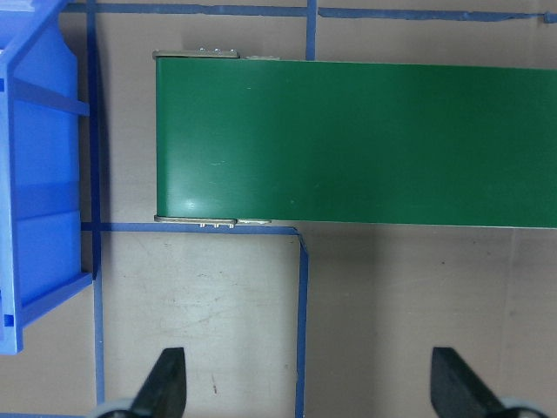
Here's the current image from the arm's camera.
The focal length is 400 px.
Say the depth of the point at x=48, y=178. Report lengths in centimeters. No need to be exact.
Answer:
39 centimeters
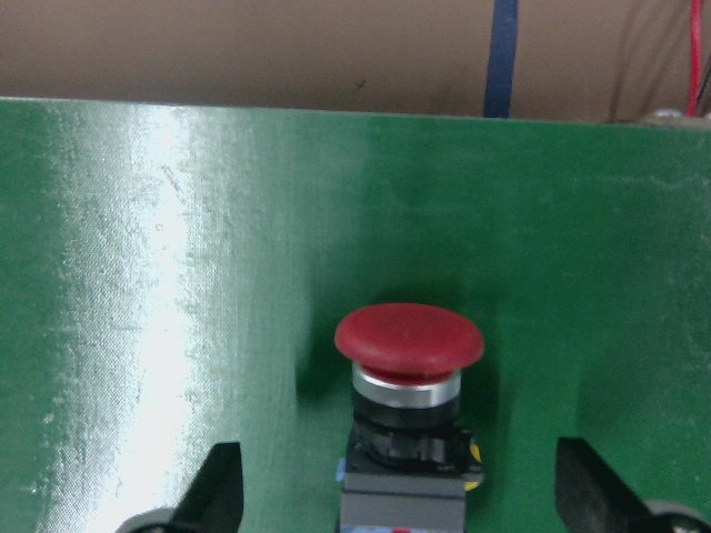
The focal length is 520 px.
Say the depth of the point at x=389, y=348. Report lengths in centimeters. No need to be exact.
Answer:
13 centimeters
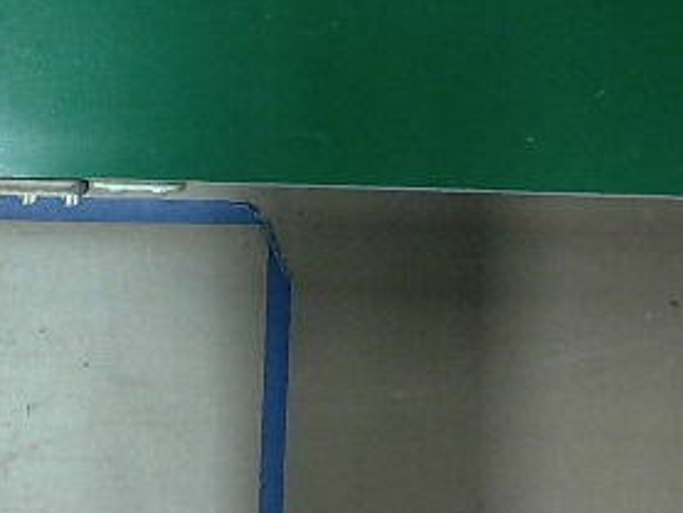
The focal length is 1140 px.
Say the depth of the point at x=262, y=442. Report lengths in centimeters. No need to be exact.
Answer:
48 centimeters
